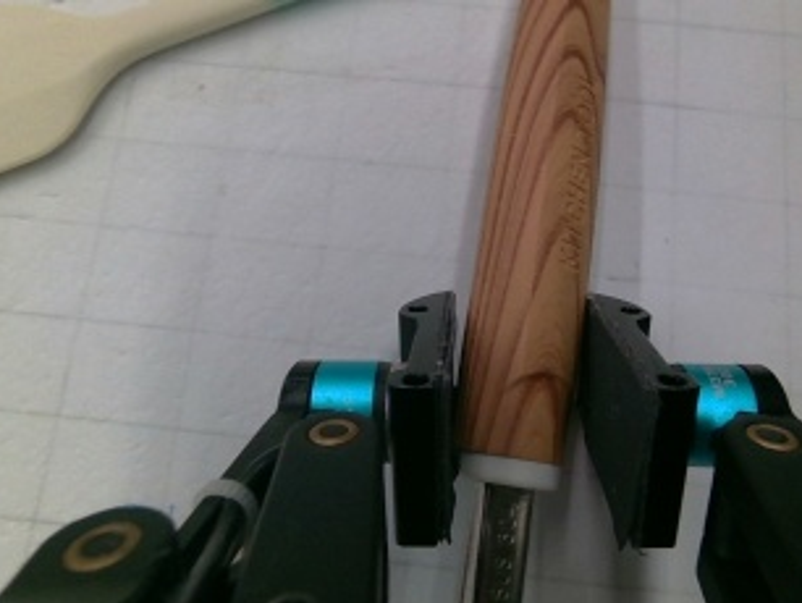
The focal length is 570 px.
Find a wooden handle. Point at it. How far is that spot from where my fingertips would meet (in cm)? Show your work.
Where the fingertips would meet: pixel (516, 345), depth ≈ 11.2 cm
Wooden handle: pixel (538, 216), depth ≈ 9.2 cm
Ahead = object depth − fingertip depth = 9.2 − 11.2 = -2.0 cm
Right of the fingertips ≈ 0.2 cm
Down from the fingertips ≈ -2.2 cm
Total distance = √(ahead² + right² + down²) = √((-2.0)² + 0.2² + (-2.2)²) = 3.0 cm
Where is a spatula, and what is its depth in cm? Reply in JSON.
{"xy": [14, 66], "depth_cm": 12.1}
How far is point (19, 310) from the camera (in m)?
0.113
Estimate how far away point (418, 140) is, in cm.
12.1
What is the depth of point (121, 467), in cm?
10.8
